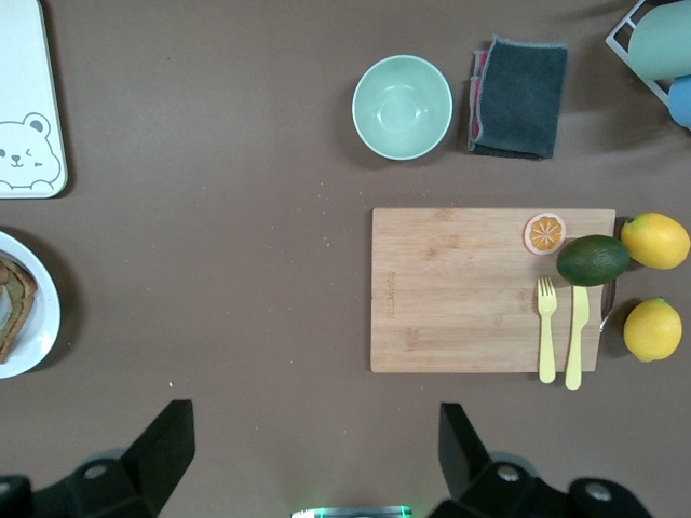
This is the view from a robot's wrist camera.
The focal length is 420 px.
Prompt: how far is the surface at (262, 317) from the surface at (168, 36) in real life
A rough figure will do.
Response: 39 centimeters

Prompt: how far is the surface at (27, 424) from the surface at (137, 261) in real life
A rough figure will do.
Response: 33 centimeters

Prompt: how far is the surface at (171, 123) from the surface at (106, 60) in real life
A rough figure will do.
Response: 11 centimeters

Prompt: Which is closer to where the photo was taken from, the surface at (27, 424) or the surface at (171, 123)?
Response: the surface at (171, 123)

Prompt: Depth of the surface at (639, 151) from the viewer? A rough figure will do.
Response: 56 centimeters

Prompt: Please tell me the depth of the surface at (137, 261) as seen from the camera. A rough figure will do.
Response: 59 centimeters

